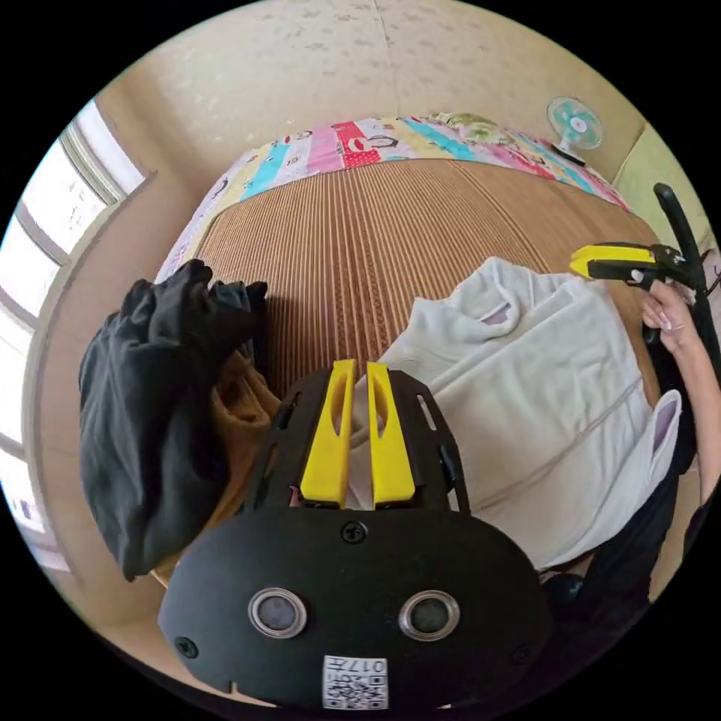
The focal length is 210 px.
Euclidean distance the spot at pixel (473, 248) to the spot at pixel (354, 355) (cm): 33.3
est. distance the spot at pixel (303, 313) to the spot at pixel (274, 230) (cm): 32.4
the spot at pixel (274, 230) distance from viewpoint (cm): 47.4
